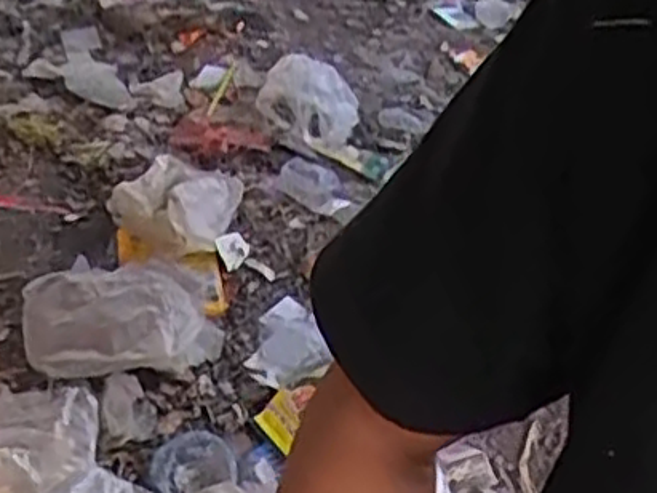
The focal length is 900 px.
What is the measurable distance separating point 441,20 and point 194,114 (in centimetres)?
69.2

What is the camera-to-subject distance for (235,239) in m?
1.219

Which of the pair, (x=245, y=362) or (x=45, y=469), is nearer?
(x=45, y=469)

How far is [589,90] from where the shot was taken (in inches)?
11.33

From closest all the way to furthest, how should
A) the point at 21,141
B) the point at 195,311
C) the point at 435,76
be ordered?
the point at 195,311, the point at 21,141, the point at 435,76

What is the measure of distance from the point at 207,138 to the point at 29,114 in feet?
1.006

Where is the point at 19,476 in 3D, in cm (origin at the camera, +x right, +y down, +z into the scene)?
(-28.6, 21.3, 83.4)

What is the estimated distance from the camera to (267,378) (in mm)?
1048

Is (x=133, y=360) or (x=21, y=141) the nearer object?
(x=133, y=360)

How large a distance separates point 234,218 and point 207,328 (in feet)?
0.713

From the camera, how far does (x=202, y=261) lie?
3.866ft

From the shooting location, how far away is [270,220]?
4.155 ft

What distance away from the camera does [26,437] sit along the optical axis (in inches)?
34.95

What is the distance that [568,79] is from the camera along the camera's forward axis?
29.3 cm

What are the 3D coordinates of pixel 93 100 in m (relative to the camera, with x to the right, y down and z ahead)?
(-0.394, -0.246, 1.511)

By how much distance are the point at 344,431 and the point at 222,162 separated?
998 mm

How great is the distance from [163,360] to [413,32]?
3.533 ft

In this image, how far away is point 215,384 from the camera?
1.041m

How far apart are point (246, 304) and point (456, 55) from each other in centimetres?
84.5

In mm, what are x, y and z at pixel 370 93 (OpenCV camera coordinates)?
(74, -273, 1622)

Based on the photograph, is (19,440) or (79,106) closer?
(19,440)

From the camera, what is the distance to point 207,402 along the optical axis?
1017 millimetres

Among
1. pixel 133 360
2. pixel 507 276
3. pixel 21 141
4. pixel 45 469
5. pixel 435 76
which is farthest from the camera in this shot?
pixel 435 76
